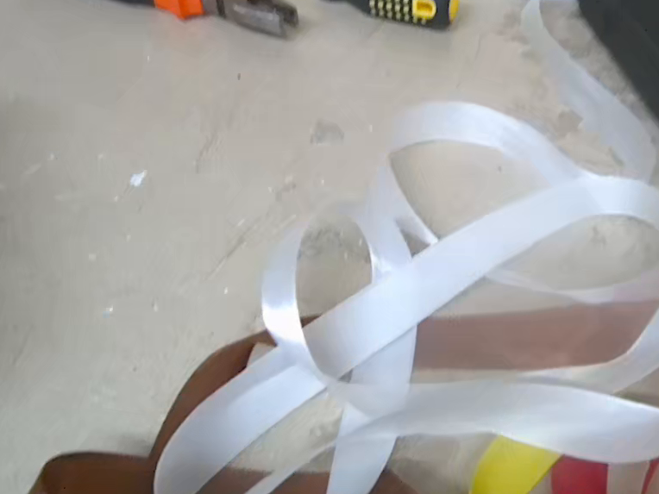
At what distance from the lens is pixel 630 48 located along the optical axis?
309 millimetres

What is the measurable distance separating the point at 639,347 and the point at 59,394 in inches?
7.87

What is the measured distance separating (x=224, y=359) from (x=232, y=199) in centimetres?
8.6

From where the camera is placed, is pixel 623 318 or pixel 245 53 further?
pixel 245 53

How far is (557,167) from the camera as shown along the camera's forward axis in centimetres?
26.9

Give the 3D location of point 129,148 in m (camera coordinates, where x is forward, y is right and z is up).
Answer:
(0.294, -0.086, 0.042)

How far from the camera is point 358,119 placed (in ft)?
1.00

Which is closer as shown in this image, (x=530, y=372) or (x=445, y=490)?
(x=445, y=490)

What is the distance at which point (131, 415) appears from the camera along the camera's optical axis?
0.687 ft

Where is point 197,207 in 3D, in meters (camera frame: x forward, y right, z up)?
(0.267, -0.052, 0.016)

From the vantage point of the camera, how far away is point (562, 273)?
0.23m

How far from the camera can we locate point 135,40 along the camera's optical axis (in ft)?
1.16

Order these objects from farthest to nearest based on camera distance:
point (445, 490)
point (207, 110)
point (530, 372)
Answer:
point (207, 110) → point (530, 372) → point (445, 490)

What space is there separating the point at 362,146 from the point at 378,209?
45 mm

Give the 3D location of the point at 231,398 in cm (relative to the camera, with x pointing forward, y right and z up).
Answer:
(19.6, -2.8, -4.4)

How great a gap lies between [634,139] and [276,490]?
0.24 meters

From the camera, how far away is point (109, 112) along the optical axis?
1.021ft

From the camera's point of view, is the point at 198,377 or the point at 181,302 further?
the point at 181,302

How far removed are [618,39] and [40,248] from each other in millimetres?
313

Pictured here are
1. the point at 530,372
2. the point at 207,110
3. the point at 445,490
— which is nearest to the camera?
the point at 445,490

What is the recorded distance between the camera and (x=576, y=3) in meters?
0.39

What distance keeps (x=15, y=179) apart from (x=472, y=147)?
201 millimetres

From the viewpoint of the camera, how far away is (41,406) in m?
0.21
